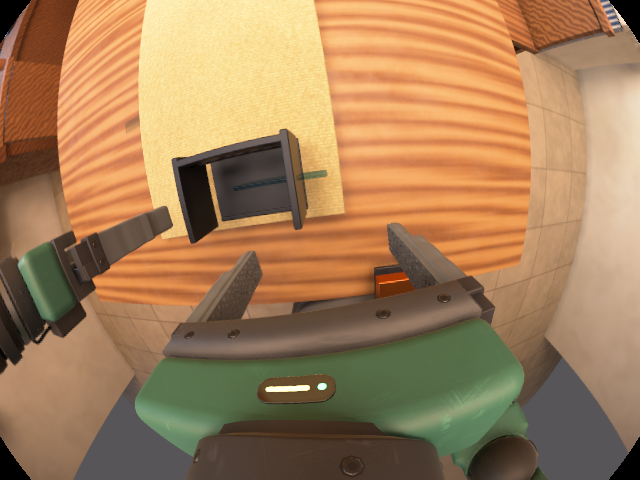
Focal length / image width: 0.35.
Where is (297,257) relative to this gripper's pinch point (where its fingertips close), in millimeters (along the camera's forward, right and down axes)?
(232, -43, 24)

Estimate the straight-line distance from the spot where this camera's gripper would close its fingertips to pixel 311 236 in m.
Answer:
0.22

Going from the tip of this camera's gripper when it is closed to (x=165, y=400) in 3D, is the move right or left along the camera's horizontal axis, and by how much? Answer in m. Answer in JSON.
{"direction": "left", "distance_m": 0.045}

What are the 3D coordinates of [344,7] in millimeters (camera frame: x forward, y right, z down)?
(251, 44, -418)

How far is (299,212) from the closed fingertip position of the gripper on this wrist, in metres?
0.09

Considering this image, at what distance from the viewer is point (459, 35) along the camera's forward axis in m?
0.25

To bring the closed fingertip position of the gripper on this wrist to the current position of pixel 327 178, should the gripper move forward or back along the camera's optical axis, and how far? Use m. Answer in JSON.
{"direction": "forward", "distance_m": 0.171}

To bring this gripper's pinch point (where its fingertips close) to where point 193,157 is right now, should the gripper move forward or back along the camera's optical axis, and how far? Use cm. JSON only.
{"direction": "forward", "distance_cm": 5.2}

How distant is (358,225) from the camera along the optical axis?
1.293ft

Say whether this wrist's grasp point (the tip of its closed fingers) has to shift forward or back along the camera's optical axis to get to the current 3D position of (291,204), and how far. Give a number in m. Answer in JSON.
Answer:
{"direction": "forward", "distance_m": 0.073}

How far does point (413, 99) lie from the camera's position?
0.31 meters

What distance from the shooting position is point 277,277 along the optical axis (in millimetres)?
433

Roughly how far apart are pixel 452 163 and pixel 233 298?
408 millimetres

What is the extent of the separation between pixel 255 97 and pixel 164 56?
9.66 inches

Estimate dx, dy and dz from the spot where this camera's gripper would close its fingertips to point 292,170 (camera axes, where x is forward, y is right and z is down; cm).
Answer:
(5.9, -3.3, -8.7)

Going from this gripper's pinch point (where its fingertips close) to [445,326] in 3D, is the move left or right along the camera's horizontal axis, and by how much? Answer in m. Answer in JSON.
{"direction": "right", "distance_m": 0.034}

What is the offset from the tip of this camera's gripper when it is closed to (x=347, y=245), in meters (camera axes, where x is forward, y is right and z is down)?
(0.222, 0.048, 0.001)

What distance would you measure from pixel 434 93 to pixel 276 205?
1.141 feet

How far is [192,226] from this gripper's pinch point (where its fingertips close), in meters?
0.20

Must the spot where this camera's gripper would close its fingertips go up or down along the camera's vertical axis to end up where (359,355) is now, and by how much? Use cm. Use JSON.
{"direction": "down", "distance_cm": 2.0}
